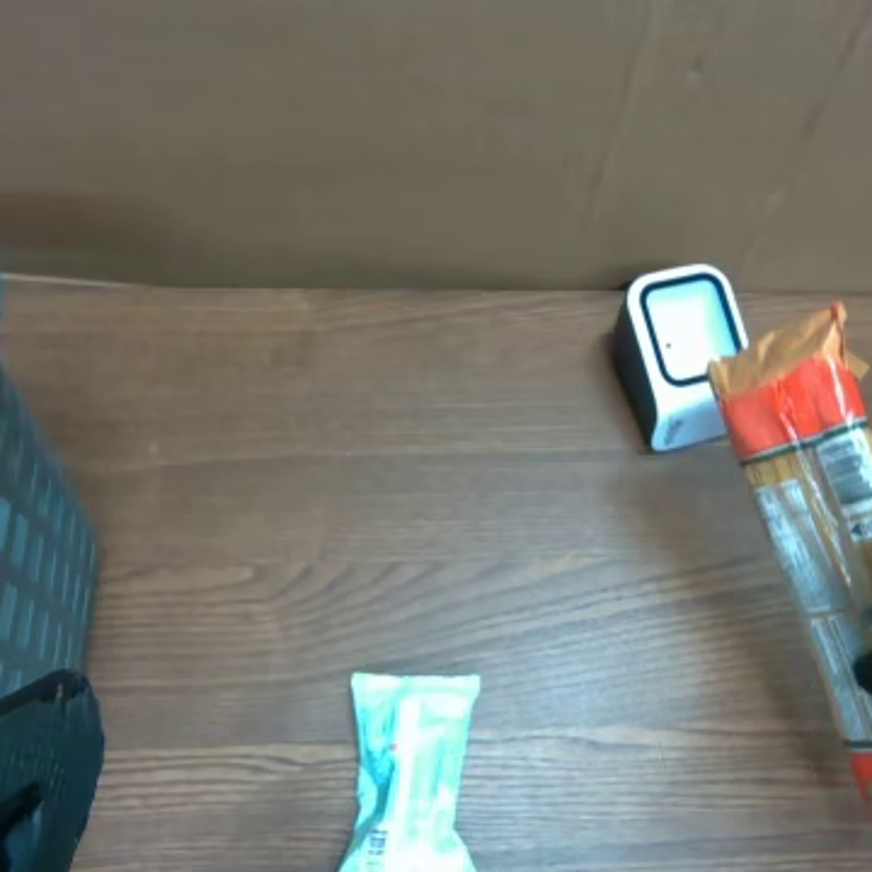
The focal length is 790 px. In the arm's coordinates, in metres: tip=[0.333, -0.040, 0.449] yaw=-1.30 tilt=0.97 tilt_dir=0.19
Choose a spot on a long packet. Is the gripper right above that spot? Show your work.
Long packet: at (788, 396)
Going straight down, the gripper lands at: (419, 846)
Error right in the image ≈ 0.187 m
Error up in the image ≈ 0.220 m
Image right, in the arm's axes = (cos(yaw), sin(yaw)) = (cos(-1.30), sin(-1.30)) = (0.267, -0.964)
Image up, in the arm's axes = (-sin(yaw), cos(yaw)) = (0.964, 0.267)
Move = error right · image right + error up · image up = 0.187 · (0.267, -0.964) + 0.220 · (0.964, 0.267) = (0.262, -0.122) m
Target = tip + move = (0.333, -0.040) + (0.262, -0.122) = (0.595, -0.162) m
Distance to move = √(0.262² + (-0.122)²) = 0.289 m
Lined up (within 0.02 m)? 0.289 ≥ 0.02, so no
